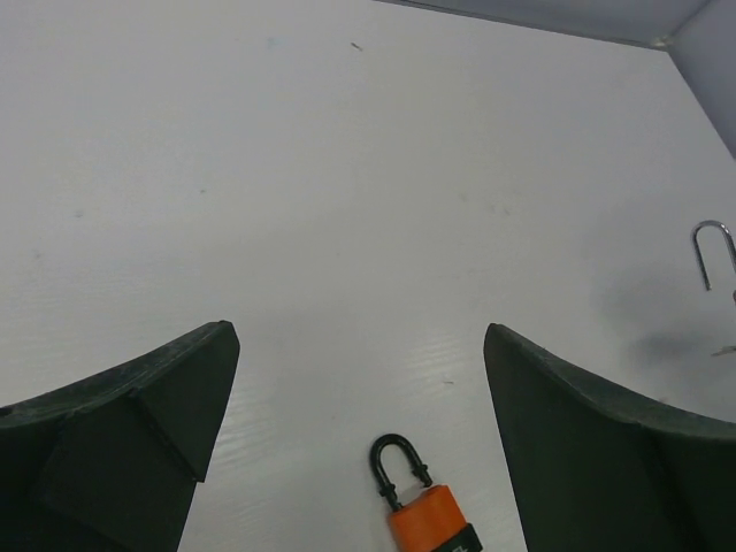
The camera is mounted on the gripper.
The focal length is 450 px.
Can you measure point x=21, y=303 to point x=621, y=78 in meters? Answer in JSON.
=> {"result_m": 0.706}
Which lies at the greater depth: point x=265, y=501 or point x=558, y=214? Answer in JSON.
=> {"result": "point x=558, y=214"}
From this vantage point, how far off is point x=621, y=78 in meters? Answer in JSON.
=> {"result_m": 0.607}
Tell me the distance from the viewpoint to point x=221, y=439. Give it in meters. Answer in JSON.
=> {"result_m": 0.257}
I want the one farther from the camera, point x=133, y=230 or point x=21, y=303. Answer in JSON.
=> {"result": "point x=133, y=230"}
